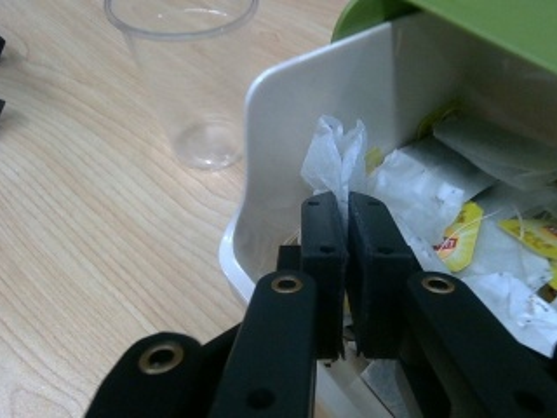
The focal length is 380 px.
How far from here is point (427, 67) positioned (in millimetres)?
146

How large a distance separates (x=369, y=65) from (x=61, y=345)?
0.175 meters

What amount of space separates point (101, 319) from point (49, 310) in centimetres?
2.6

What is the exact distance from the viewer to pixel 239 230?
0.450 ft

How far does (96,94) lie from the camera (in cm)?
28.8

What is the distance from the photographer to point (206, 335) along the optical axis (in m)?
0.177

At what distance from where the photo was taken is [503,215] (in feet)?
0.464

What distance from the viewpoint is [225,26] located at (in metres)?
0.161

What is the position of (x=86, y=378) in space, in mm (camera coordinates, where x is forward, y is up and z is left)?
(166, -73, 82)

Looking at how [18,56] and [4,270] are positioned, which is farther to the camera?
[18,56]

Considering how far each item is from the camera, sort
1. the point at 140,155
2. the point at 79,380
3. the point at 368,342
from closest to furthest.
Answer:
the point at 368,342 → the point at 79,380 → the point at 140,155

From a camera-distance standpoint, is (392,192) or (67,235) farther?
(67,235)

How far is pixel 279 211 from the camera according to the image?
0.142m

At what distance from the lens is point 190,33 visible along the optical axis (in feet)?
0.519

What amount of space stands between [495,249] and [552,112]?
7.0cm

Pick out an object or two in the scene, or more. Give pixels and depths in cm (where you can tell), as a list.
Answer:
- flat green lid (542, 44): 8.9 cm
- white box (317, 112): 12.3 cm
- clear plastic cup (185, 79)
- crumpled white tea bag (333, 157): 11.7 cm

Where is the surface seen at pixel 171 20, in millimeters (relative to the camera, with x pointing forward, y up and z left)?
(201, 99, 56)

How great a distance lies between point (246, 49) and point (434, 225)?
0.392 ft
